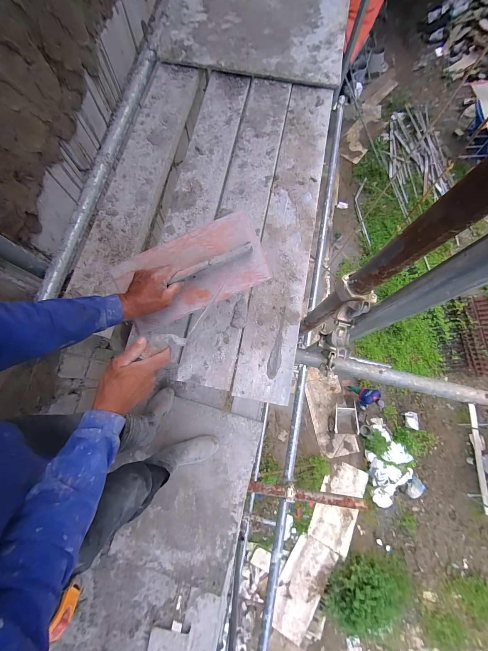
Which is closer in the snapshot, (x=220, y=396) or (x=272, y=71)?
(x=272, y=71)

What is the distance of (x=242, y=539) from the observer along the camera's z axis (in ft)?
7.32

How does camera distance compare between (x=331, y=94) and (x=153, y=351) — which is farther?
(x=331, y=94)

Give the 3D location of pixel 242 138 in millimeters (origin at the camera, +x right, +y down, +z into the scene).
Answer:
(-5, -591, 801)

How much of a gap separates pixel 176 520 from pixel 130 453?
1.089 ft

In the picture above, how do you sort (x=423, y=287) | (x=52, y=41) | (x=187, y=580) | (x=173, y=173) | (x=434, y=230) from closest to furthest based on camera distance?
(x=434, y=230) < (x=423, y=287) < (x=52, y=41) < (x=187, y=580) < (x=173, y=173)

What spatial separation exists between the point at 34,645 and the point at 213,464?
2.996 ft

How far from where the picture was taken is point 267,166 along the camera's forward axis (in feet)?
2.61

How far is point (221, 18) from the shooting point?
2.640 feet

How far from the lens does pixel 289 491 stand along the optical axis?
3.685ft

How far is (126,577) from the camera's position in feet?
3.31

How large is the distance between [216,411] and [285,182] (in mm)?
948

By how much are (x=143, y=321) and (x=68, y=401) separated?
916mm

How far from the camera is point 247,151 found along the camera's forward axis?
2.617 feet

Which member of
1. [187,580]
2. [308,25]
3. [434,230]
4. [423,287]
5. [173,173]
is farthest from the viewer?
[173,173]

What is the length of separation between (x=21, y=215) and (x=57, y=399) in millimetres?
729

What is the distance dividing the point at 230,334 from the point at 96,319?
335 mm

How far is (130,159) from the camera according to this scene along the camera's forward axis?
2.561 ft

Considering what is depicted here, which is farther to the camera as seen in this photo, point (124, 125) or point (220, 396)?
point (220, 396)

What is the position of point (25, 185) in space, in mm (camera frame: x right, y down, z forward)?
(-666, -427, 775)

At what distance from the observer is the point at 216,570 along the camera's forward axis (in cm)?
99.6

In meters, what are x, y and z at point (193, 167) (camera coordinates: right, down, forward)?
(-0.156, -0.491, 0.788)

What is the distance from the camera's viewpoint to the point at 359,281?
466 millimetres
